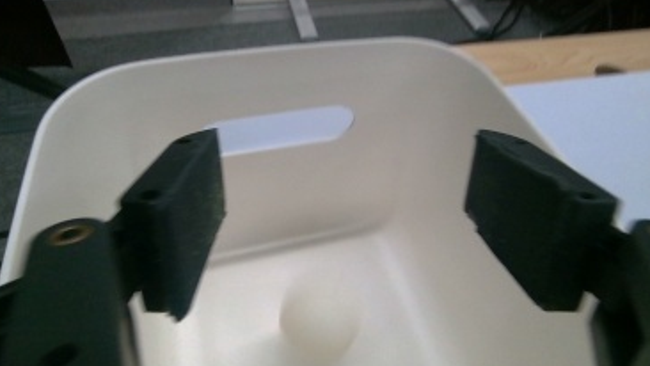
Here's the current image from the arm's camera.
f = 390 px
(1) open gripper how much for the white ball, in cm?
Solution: 5.1
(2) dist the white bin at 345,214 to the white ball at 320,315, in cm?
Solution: 6.9
